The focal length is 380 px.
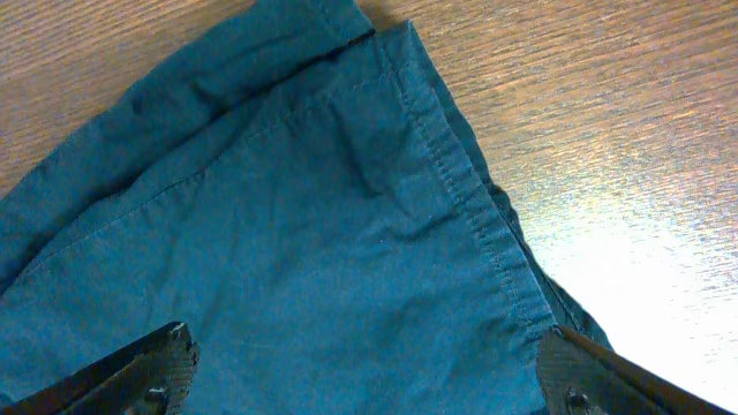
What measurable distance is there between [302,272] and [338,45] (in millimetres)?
102

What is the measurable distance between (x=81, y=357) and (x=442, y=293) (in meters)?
0.197

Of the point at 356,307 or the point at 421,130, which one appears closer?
the point at 421,130

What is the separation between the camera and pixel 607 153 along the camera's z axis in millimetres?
163

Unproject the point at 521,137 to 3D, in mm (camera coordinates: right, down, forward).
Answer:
(69, -30, 165)

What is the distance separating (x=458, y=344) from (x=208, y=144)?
0.487 feet

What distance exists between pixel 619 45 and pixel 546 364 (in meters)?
0.136

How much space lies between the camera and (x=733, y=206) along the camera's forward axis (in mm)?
162

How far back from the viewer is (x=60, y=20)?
0.174m

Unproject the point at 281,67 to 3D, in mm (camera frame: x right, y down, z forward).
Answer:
(-36, -59, 159)

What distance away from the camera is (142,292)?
189 millimetres

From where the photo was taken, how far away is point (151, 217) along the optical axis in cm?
17.7

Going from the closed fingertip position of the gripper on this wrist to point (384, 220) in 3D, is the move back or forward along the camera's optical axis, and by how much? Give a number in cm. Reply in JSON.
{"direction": "forward", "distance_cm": 7.4}

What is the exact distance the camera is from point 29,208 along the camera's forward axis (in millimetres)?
186

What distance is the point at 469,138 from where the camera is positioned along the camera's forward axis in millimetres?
165

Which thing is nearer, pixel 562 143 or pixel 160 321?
pixel 562 143

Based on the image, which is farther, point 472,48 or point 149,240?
point 149,240

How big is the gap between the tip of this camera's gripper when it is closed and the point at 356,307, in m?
0.085

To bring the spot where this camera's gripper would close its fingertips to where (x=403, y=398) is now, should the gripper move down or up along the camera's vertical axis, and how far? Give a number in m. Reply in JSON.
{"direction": "down", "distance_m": 0.060}

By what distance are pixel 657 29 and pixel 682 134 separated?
0.147ft

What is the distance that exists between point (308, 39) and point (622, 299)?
0.607 ft

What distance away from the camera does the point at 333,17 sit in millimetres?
155

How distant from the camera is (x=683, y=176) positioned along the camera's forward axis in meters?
0.162

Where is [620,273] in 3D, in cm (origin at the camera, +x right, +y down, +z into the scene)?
(11.9, 3.1, 17.3)

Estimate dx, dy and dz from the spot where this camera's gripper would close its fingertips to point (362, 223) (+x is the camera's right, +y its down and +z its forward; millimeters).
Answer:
(-1, -27, 75)
